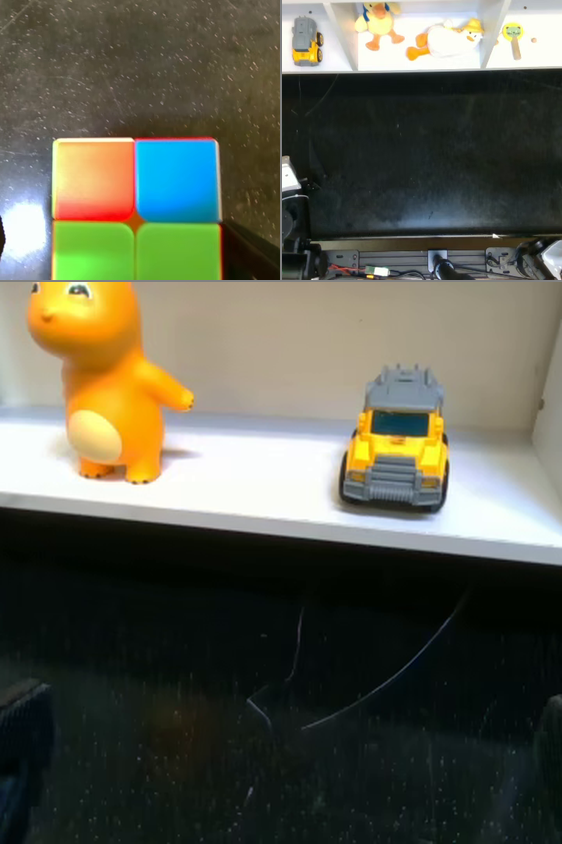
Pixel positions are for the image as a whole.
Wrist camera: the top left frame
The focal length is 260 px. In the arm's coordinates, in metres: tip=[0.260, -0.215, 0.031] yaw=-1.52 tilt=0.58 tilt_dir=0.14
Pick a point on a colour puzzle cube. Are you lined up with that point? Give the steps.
Colour puzzle cube: pixel (135, 210)
Going straight down, the gripper lands at: (109, 220)
Gap right in the image ≈ 0.009 m
Gap up in the image ≈ 0.009 m
Image right, in the arm's axes = (cos(yaw), sin(yaw)) = (cos(-1.52), sin(-1.52)) = (0.051, -0.999)
Image up, in the arm's axes = (-sin(yaw), cos(yaw)) = (0.999, 0.051)
Move = gap right * image right + gap up * image up = 0.009 * (0.051, -0.999) + 0.009 * (0.999, 0.051) = (0.009, -0.009) m
Target = tip + move = (0.260, -0.215) + (0.009, -0.009) = (0.269, -0.224) m
Distance to move = sqrt(0.009^2 + (-0.009)^2) = 0.013 m
Lined up (within 0.02 m)? 0.013 < 0.02, so yes
